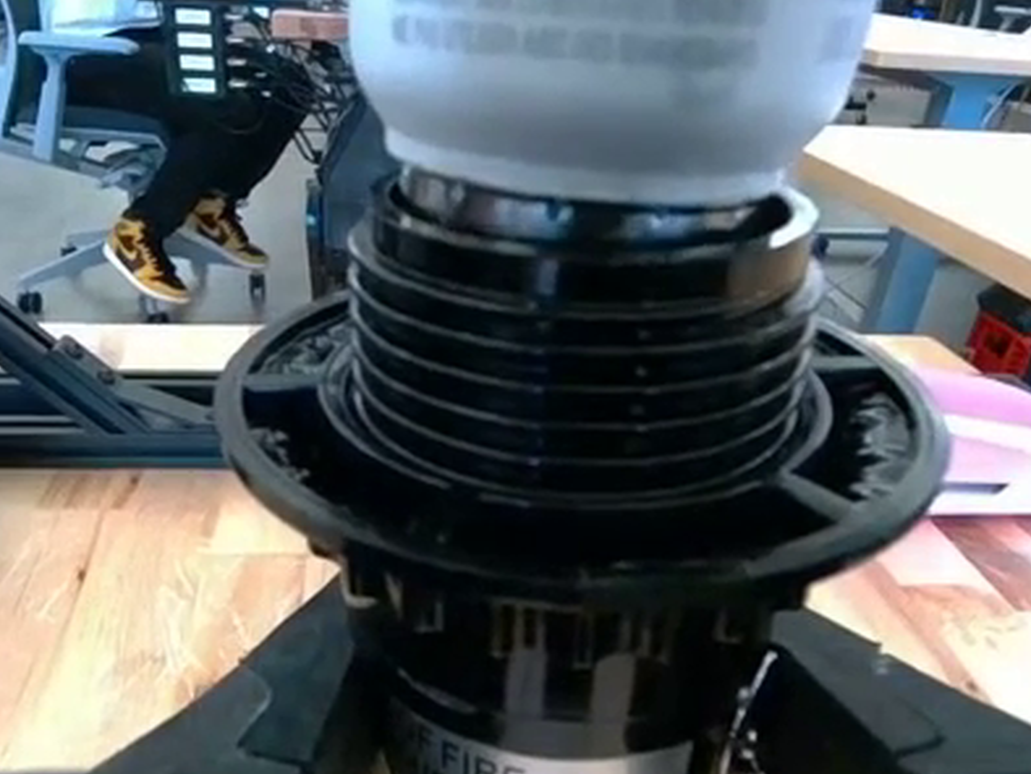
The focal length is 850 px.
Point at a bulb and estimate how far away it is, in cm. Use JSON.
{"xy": [595, 90], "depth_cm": 5.5}
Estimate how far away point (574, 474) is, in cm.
6.4
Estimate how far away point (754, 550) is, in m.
0.06
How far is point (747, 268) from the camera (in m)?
0.06
